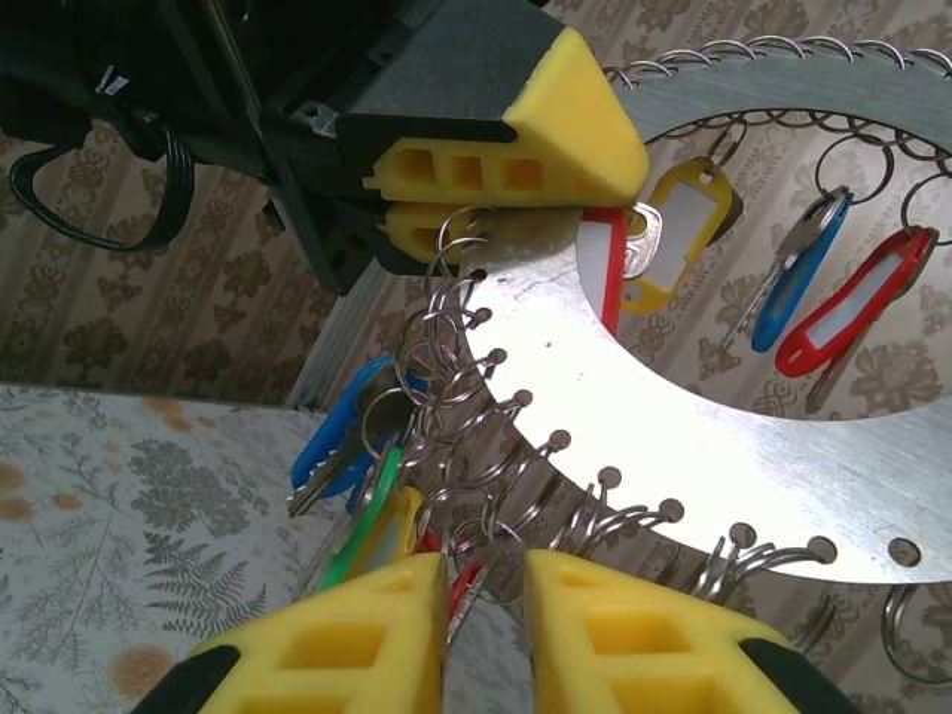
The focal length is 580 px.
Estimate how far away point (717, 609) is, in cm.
6.9
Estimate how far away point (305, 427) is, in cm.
81.7
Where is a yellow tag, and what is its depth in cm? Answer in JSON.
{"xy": [692, 197], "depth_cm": 15.6}
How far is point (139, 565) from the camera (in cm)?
45.9
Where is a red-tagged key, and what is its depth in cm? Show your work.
Position in the image: (838, 323)
Opposite edges: (843, 287), (875, 320)
Apparent span = sqrt((875 - 843)^2 + (320 - 287)^2) = 46 px
Physical span: about 1.1 cm
Depth = focal length * physical span / apparent span = 580 * 1.1 / 46 = 13.9 cm
